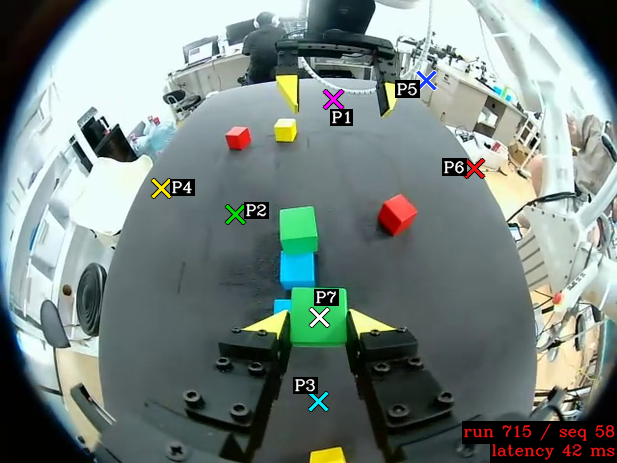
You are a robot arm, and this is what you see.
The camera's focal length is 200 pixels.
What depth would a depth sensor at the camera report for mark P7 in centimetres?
It's 10cm away.

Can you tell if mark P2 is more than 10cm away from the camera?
yes

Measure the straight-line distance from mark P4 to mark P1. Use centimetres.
My estimate is 42cm.

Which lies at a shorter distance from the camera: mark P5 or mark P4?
Mark P4, I think.

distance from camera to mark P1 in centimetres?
The depth is 41cm.

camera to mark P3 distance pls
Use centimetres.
Maybe 14cm.

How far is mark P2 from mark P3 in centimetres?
23cm

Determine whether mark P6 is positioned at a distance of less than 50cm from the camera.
yes

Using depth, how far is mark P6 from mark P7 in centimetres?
The distance is about 42cm.

